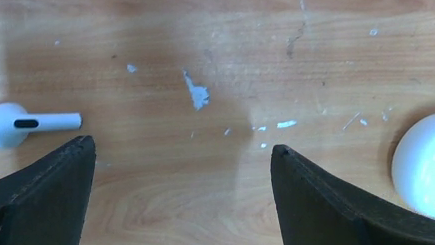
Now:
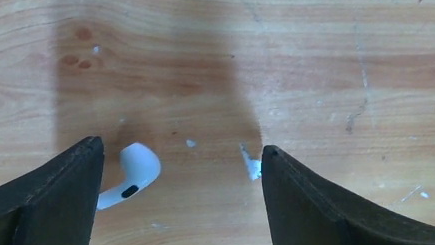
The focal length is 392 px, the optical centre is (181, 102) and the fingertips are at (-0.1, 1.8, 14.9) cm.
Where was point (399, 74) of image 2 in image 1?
out of view
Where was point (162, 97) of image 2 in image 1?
[99, 17]
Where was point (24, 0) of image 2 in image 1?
out of view
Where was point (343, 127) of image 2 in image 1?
[284, 51]
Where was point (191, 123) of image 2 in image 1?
[131, 46]
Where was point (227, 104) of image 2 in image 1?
[168, 26]
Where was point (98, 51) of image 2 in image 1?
out of view
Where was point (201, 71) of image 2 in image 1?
out of view
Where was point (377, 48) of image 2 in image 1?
out of view
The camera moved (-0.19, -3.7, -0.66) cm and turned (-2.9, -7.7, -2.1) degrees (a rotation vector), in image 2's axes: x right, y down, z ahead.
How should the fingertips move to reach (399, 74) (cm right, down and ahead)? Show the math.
Match in image 1: out of view, so can't triangulate
Depth ~ 15.3 cm
Right of the camera = (x - centre x) * depth / focal length = (399 - 181) * 15.3 / 392 = 8.5 cm
Down from the camera = (y - centre y) * depth / focal length = (74 - 102) * 15.3 / 392 = -1.1 cm
Offset = (right, down, depth) - fingertips = (8.5, -1.1, 15.3) - (-0.1, 1.8, 14.9) = (8.6, -2.9, 0.4) cm
Would the fingertips close on that exact spot? no
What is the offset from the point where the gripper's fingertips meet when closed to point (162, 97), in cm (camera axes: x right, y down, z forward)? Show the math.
Match in image 1: (99, 17)
Lens distortion: small
With the camera's turn undone = (99, 17) rotated by (2.9, 7.7, 2.1) degrees = (156, -4)
Disparity in y = -4 - 97 = -101 px
Pixels from centre = -4 - 102 = -106 px
Depth = (focal length * move down - pixels from centre * move ahead) / disparity = (392 * (-3.7) - (-106) * (-0.66)) / (-101) = (-1450.4 - 69.96) / (-101) = -1520.36 / (-101) = 15.1 cm
Right of the camera = (x - centre x) * depth / focal length = (162 - 181) * 15.1 / 392 = -0.7 cm
Down from the camera = (y - centre y) * depth / focal length = (97 - 102) * 15.1 / 392 = -0.2 cm
Offset = (right, down, depth) - fingertips = (-0.7, -0.2, 15.1) - (-0.1, 1.8, 14.9) = (-0.6, -2.0, 0.2) cm
Would the fingertips close on that exact spot? no
